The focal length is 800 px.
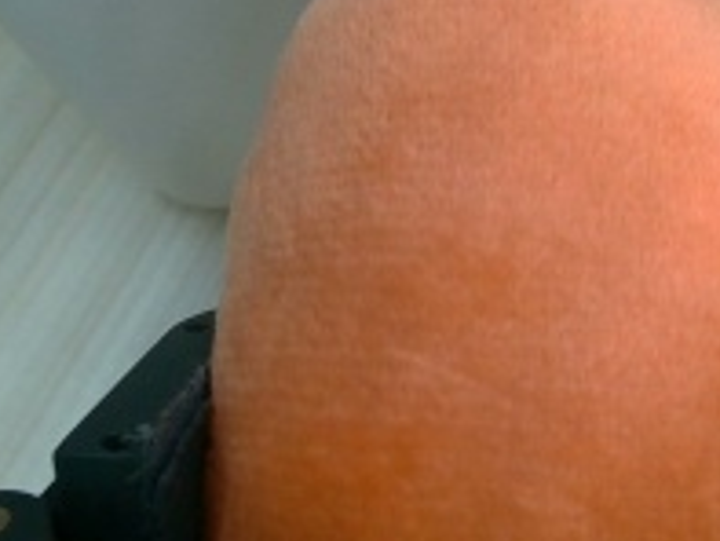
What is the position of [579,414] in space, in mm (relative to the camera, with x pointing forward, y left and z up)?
(60, -17, -11)

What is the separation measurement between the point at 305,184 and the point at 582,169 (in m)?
0.025

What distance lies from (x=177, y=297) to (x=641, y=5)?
20.9 cm

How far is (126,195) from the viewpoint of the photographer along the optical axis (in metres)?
0.274

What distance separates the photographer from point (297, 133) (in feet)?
0.250

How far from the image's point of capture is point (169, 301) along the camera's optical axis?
0.260m

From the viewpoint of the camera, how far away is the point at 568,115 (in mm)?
67

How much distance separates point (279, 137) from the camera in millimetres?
78

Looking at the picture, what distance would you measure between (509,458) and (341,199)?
0.026 meters

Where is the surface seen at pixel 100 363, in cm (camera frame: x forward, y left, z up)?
(25.7, 7.9, -2.9)

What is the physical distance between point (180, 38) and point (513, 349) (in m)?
0.133

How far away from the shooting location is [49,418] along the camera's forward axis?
0.254m

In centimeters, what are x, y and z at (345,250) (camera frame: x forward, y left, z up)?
(6.8, 0.1, 0.2)

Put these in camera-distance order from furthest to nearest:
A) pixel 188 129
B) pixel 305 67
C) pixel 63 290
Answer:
pixel 63 290, pixel 188 129, pixel 305 67

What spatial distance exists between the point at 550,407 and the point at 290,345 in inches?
0.91

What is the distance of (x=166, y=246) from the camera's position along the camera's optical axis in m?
0.266

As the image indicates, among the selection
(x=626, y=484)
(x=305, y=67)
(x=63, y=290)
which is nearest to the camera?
(x=626, y=484)

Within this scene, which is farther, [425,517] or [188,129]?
[188,129]

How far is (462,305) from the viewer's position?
0.208 feet

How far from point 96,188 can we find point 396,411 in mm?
233

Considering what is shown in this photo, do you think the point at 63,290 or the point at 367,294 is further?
the point at 63,290

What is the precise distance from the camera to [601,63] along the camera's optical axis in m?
0.068

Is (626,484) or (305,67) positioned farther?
(305,67)
